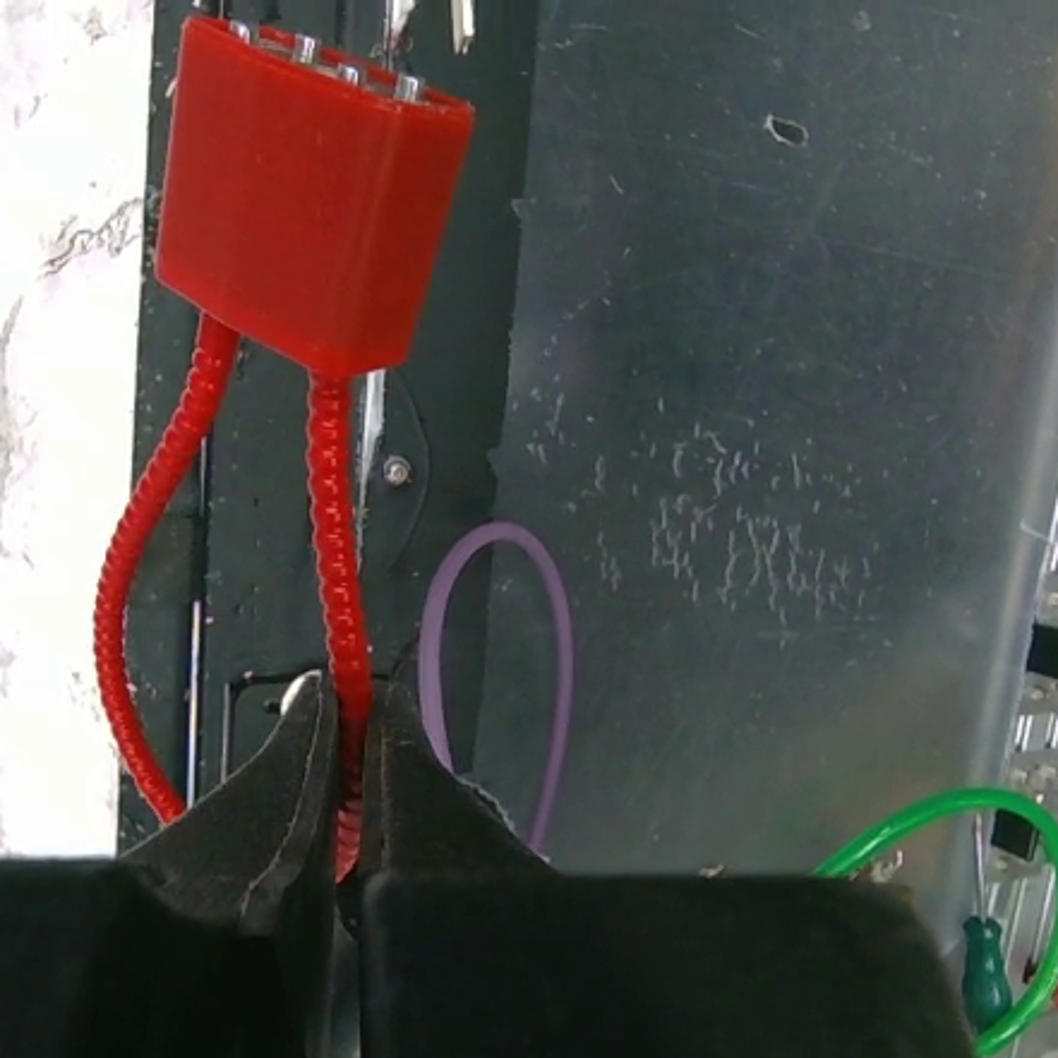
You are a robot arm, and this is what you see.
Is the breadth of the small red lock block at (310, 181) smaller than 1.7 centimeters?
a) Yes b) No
b)
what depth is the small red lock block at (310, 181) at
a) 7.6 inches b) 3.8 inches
b)
